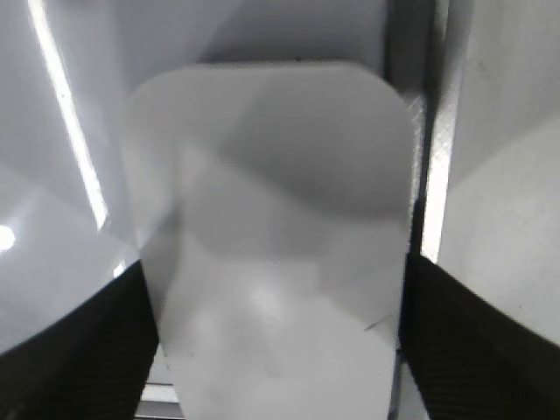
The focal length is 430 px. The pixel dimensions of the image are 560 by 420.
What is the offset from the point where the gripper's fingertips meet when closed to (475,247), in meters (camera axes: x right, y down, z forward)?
(0.064, -0.008, 0.019)

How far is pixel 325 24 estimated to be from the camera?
0.338 feet

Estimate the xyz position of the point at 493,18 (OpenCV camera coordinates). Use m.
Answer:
(0.051, -0.043, 0.105)

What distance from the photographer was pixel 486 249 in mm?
141

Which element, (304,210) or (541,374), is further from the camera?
(304,210)

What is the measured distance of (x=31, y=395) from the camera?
0.205ft

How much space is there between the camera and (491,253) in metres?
0.141

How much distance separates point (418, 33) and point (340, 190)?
0.044 meters

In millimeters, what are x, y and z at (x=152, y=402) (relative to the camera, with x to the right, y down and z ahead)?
(-54, 87, 182)

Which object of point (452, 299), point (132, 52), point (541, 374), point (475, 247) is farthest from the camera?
point (475, 247)

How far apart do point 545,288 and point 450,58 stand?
9.0 cm

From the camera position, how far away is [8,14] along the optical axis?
0.361ft

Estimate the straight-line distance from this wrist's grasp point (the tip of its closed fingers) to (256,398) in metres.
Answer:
0.033

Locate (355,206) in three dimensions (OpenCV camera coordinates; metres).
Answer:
(0.015, 0.003, 0.090)

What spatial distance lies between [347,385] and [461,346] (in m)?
0.043

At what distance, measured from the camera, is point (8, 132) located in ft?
0.419

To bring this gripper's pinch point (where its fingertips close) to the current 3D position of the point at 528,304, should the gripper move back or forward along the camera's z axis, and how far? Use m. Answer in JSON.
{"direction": "forward", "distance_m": 0.030}

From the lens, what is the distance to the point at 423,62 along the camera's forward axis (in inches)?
4.17

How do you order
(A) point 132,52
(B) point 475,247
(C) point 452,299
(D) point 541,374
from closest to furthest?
(D) point 541,374
(C) point 452,299
(A) point 132,52
(B) point 475,247

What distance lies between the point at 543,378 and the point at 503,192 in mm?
75

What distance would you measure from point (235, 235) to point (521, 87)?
8.4cm

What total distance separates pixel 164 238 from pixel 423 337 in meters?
0.065

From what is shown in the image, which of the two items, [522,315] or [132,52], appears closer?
[132,52]

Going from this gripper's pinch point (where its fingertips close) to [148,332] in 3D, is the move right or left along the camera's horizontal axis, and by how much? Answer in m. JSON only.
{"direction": "left", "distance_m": 0.033}

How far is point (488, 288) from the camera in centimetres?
14.9

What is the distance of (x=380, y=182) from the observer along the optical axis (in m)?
0.088

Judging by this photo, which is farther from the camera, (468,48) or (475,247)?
(475,247)
